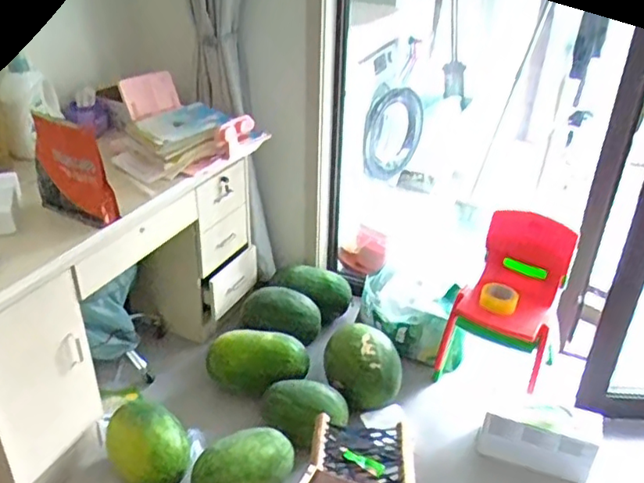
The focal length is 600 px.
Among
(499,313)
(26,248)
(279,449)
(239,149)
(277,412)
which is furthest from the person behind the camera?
(499,313)

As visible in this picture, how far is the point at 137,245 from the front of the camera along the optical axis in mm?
1831

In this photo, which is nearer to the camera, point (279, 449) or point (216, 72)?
point (279, 449)

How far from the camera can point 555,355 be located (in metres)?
2.393

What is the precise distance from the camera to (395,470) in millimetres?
1507

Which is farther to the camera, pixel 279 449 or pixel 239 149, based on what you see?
pixel 239 149

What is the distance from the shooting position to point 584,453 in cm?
182.6

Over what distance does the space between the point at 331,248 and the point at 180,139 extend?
3.147ft

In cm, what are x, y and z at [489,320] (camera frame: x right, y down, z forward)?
(63.3, 29.7, 228.0)

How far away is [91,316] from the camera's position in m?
1.970

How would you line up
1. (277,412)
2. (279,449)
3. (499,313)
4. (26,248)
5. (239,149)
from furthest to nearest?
(499,313)
(239,149)
(277,412)
(279,449)
(26,248)

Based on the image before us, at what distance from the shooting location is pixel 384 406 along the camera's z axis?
2.011 m

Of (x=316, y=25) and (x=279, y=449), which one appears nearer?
(x=279, y=449)

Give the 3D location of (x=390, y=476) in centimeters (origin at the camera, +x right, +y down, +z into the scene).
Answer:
(17.0, 58.5, 150.5)

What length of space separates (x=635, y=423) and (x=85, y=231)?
5.959 feet

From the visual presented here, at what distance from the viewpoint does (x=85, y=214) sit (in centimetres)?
155.3

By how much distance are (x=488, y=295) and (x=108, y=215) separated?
134.5 centimetres

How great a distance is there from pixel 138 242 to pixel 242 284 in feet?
2.122

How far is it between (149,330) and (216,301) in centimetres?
26.5

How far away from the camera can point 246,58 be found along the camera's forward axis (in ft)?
7.336

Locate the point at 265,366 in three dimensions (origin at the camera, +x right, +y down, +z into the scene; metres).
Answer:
(-0.190, 0.417, 2.021)

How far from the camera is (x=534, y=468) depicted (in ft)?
6.160

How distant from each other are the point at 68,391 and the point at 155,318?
0.603 metres
